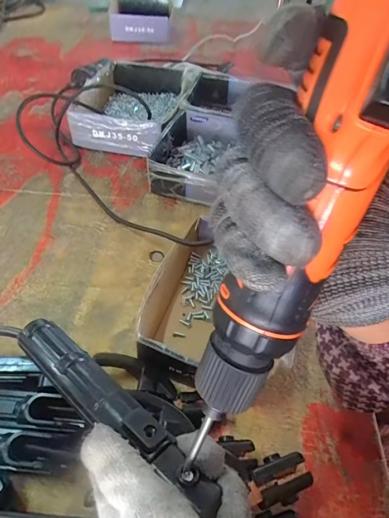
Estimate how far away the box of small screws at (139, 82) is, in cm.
68.3
